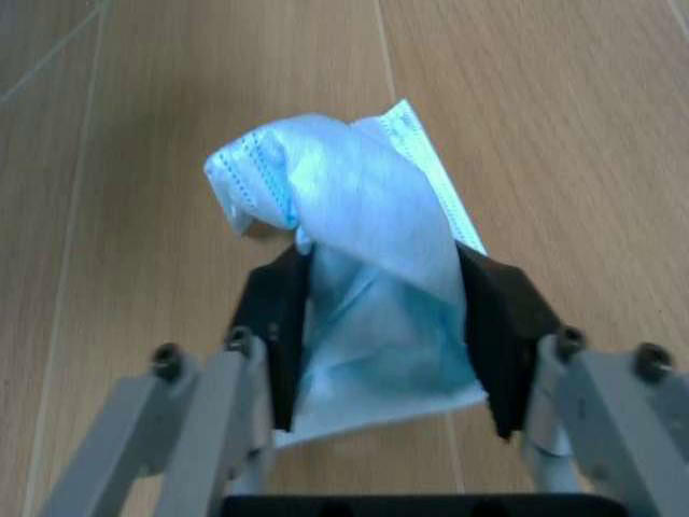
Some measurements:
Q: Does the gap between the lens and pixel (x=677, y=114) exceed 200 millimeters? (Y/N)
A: N
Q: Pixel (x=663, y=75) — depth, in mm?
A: 139
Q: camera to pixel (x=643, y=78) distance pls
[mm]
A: 141
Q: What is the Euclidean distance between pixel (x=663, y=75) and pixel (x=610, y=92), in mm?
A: 18
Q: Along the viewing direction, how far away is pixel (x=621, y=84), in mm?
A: 143
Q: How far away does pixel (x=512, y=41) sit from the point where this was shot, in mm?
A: 162
